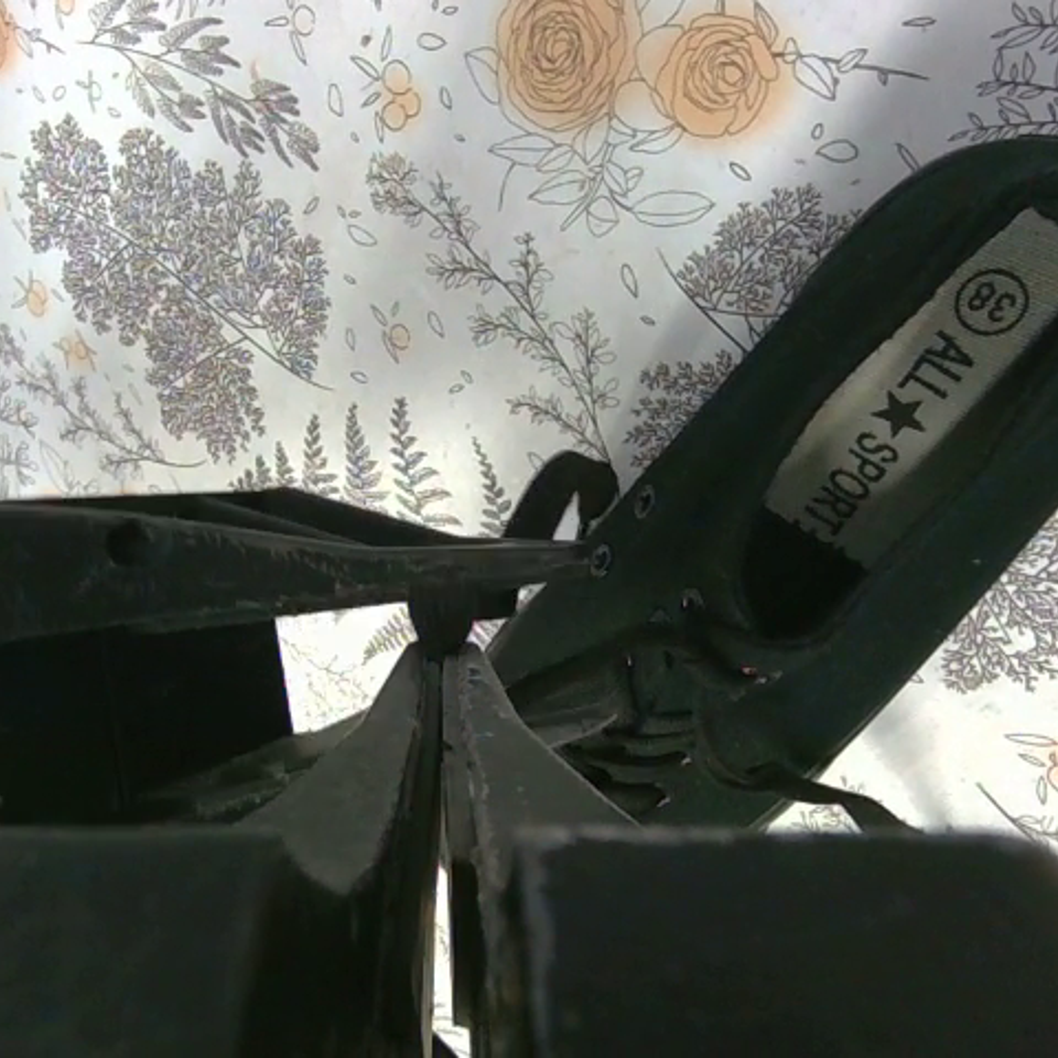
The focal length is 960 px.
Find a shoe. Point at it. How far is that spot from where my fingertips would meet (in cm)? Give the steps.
Where the fingertips would meet: pixel (444, 657), depth ≈ 14.9 cm
Shoe: pixel (951, 375), depth ≈ 19.7 cm
Ahead = object depth − fingertip depth = 19.7 − 14.9 = 4.8 cm
Right of the fingertips ≈ 10.5 cm
Down from the fingertips ≈ -5.2 cm
Total distance = √(ahead² + right² + down²) = √(4.8² + 10.5² + (-5.2)²) = 12.7 cm
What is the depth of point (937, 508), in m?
0.17
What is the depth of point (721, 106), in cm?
22.2
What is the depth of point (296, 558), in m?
0.16
